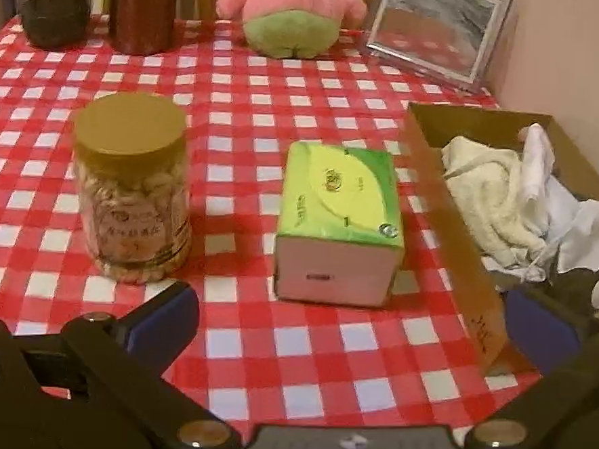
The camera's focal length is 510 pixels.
- How long would the cardboard box at [341, 227] be if I held it up to a ruler? Measure in millimeters. Reply in plain English.
- The real-world length of the cardboard box at [341, 227] comes to approximately 139 mm.
- For a 200 mm opening, is the cardboard box at [341, 227] narrow enough? (yes/no)
- yes
- Depth of the cardboard box at [341, 227] from the viewer? Measure in millimeters. Reply in plain English.
- The cardboard box at [341, 227] sits 377 mm from the camera.
